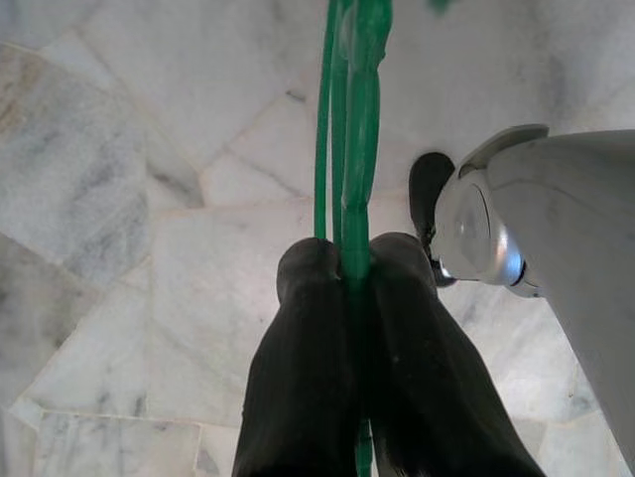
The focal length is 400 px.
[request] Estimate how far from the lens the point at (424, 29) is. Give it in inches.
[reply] about 22.2 inches
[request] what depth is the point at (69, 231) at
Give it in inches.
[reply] about 27.2 inches
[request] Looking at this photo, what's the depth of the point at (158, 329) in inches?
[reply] about 27.2 inches
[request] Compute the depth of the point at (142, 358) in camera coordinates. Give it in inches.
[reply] about 27.7 inches
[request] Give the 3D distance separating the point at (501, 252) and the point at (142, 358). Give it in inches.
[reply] about 25.9 inches
